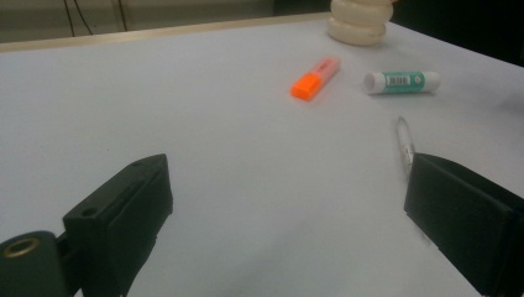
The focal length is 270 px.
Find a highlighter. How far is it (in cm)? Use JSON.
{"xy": [313, 79], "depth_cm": 31.2}
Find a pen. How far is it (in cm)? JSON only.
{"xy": [407, 145], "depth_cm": 24.5}
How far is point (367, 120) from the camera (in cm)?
28.2
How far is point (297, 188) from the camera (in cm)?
20.2
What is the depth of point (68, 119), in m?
0.235
